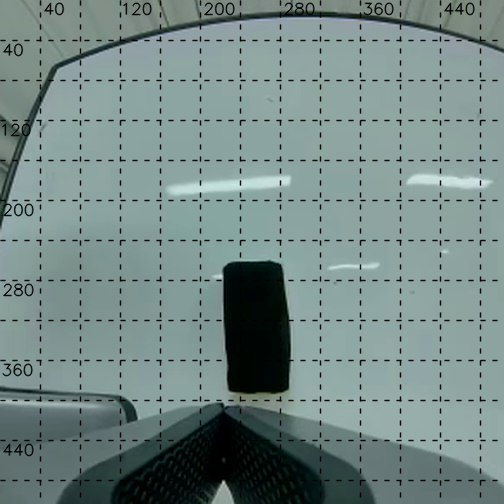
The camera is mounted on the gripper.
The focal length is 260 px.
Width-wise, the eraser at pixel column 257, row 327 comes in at 6.3 centimeters.
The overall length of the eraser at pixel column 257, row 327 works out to 12.7 centimeters.
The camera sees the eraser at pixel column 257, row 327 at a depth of 24.3 centimeters.
